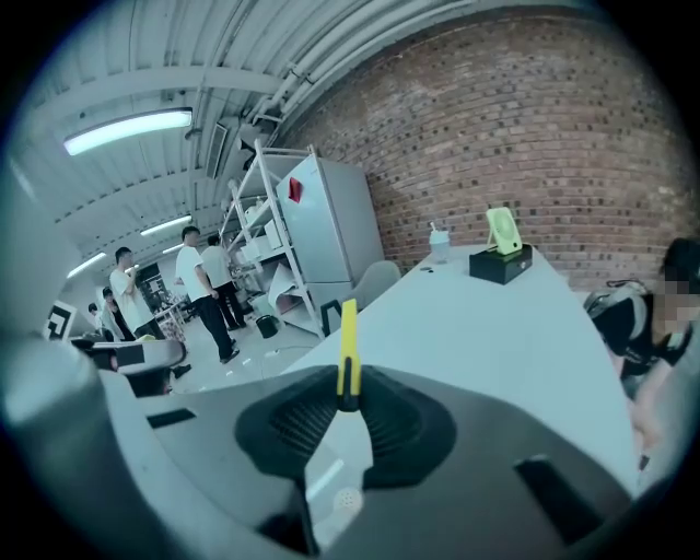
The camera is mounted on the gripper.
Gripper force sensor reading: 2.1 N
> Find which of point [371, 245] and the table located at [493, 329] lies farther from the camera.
Point [371, 245].
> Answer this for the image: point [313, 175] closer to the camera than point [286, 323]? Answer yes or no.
Yes.
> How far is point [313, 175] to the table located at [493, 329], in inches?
44 in.
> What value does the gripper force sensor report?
2.1 N
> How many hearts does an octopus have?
Three hearts
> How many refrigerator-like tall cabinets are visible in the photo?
One
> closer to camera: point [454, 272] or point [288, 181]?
Point [454, 272].
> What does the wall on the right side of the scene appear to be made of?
The wall appears to be made of brick.
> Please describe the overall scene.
The photo shows an indoor workspace viewed through a wide-angle lens, with a pale table in the foreground holding a cup and a bright green device on a black box. Several people in light shirts stand in the background on the left, near a set of shelves and a tall pale cabinet. Another person is partly visible at the right edge.
